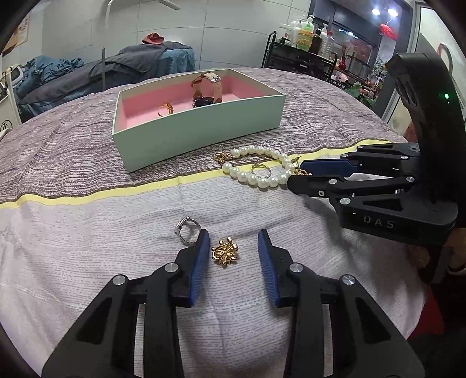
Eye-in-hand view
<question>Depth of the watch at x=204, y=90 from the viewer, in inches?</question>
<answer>Approximately 9.8 inches.</answer>
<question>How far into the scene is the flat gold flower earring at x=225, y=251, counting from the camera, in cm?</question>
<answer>I'd estimate 11.4 centimetres.</answer>
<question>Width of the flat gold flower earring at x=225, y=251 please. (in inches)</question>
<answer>I'd put it at 0.7 inches.</answer>
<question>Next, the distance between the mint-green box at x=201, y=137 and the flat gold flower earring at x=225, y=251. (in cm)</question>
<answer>Around 12.0 centimetres, point to point.</answer>
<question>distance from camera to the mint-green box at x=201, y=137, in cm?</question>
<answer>Roughly 18.1 centimetres.</answer>
